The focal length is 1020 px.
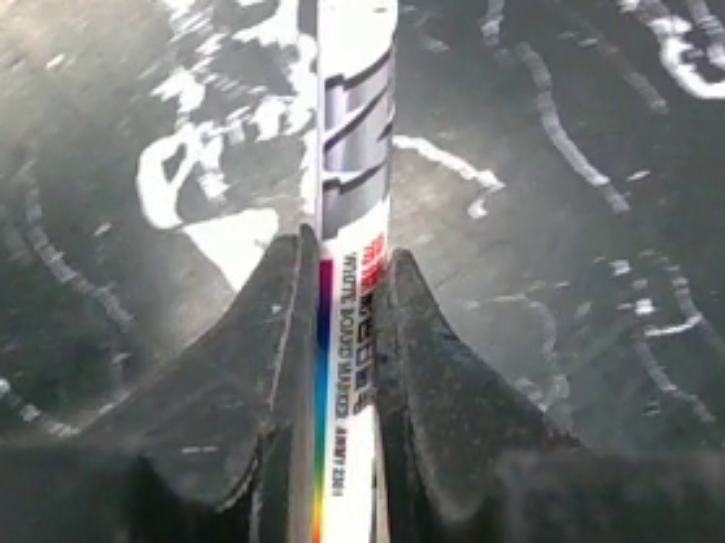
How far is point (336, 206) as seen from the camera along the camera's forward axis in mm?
132

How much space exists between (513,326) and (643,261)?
4.3 cm

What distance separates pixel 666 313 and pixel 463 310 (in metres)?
0.062

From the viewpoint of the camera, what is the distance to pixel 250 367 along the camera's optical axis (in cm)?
9.8

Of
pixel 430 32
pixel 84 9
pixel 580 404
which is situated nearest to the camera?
pixel 84 9

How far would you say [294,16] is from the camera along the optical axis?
9.46 inches

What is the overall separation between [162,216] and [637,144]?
0.130 meters

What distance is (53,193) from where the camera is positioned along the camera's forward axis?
0.741ft

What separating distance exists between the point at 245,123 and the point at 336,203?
11.3 centimetres

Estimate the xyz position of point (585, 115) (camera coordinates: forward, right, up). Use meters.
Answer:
(0.271, 0.060, 0.042)

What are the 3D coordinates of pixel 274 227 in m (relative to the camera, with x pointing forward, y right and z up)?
(0.244, -0.021, 0.011)

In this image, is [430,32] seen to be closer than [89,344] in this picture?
No

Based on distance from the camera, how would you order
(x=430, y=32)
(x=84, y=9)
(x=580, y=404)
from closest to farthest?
(x=84, y=9) → (x=430, y=32) → (x=580, y=404)

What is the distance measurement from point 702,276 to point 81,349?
6.64 inches

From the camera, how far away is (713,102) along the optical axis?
284 mm

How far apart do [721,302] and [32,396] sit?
0.186m

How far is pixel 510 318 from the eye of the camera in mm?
269

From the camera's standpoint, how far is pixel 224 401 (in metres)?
0.090

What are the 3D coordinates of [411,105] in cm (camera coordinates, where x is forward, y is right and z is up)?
(25.3, 1.2, 4.2)

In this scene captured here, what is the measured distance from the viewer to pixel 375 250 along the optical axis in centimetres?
13.6

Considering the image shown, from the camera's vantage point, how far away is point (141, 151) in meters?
0.232

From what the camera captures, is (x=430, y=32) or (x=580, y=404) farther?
(x=580, y=404)
